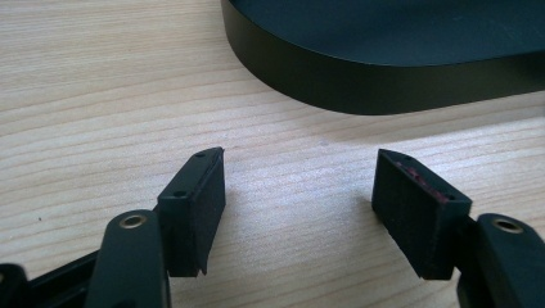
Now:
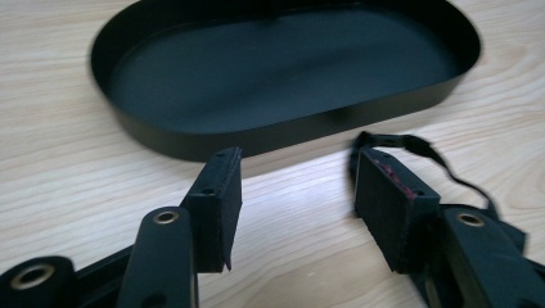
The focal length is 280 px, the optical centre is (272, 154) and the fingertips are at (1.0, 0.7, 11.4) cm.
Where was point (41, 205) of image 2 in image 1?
[156, 145]
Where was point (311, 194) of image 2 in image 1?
[509, 171]
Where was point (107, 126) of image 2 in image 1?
[227, 59]
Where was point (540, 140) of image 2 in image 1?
out of view
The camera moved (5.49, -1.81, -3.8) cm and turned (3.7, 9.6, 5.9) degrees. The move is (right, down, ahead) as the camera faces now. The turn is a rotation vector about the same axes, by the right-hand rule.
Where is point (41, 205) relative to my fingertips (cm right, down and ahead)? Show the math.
Same point in image 1: (156, 145)
Lens distortion: small
Corrected for the turn = (156, 145) rotated by (-3.7, -9.6, -5.9) degrees = (97, 179)
Shift in x = 97 - 41 = 56 px
Pixels from centre = 97 - 272 = -175 px
Depth = (focal length * move right - pixels from centre * move ahead) / shift = (280 * 5.49 - (-175) * (-3.8)) / 56 = (1537.2 - 665) / 56 = 872.2 / 56 = 15.6 cm
Right of the camera = (x - centre x) * depth / focal length = (41 - 272) * 15.6 / 280 = -12.9 cm
Down from the camera = (y - centre y) * depth / focal length = (205 - 154) * 15.6 / 280 = 2.8 cm
Offset = (right, down, depth) - fingertips = (-12.9, 2.8, 15.6) - (1.0, 0.7, 11.4) = (-13.9, 2.1, 4.2) cm
If I closed now, would that point be between the fingertips? no
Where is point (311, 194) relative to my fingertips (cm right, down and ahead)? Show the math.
Same point in image 1: (509, 171)
Lens distortion: small
Corrected for the turn = (509, 171) rotated by (-3.7, -9.6, -5.9) degrees = (440, 167)
Shift in x = 440 - 311 = 129 px
Pixels from centre = 440 - 272 = 168 px
Depth = (focal length * move right - pixels from centre * move ahead) / shift = (280 * 5.49 - 168 * (-3.8)) / 129 = (1537.2 - (-638.4)) / 129 = 2175.6 / 129 = 16.9 cm
Right of the camera = (x - centre x) * depth / focal length = (311 - 272) * 16.9 / 280 = 2.4 cm
Down from the camera = (y - centre y) * depth / focal length = (194 - 154) * 16.9 / 280 = 2.4 cm
Offset = (right, down, depth) - fingertips = (2.4, 2.4, 16.9) - (1.0, 0.7, 11.4) = (1.4, 1.7, 5.5) cm
If I closed now, would that point be between the fingertips? no
